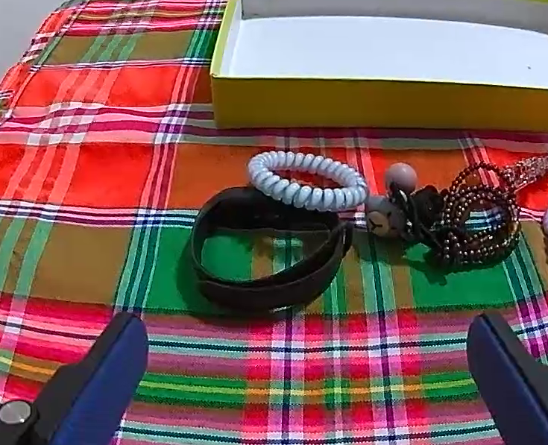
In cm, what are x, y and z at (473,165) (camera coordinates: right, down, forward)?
(10.4, -2.9, 22.3)

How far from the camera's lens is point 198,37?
12.47 inches

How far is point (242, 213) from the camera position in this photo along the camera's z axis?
0.200 m

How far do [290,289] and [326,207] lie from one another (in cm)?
3.7

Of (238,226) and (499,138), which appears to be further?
(499,138)

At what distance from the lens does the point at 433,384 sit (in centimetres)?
15.6

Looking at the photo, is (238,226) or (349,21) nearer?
(238,226)

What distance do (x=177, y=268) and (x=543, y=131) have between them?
0.719ft

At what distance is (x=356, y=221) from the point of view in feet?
0.680

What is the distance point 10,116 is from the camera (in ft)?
0.867

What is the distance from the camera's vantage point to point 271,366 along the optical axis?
0.165 metres

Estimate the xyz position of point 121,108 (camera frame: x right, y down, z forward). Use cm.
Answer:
(-9.2, -6.7, 26.0)

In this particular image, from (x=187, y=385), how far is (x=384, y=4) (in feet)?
1.002

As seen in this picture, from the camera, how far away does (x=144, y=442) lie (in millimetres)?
144

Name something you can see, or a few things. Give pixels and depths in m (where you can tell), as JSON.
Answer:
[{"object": "plaid cloth", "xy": [312, 426], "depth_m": 0.148}, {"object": "black band", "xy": [268, 255]}]

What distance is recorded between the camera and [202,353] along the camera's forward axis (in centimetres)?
16.8

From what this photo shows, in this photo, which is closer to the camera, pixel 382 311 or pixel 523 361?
pixel 523 361

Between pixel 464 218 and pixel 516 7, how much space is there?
24.7cm
